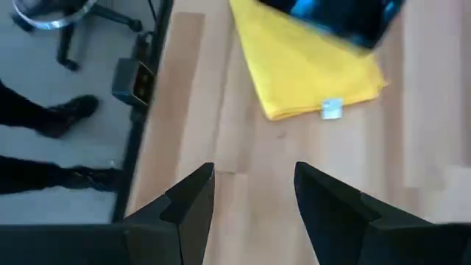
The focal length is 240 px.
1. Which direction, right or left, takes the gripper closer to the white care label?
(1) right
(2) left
1
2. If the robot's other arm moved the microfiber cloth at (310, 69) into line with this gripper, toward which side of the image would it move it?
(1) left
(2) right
1
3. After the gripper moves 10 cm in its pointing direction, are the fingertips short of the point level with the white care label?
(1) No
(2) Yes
2
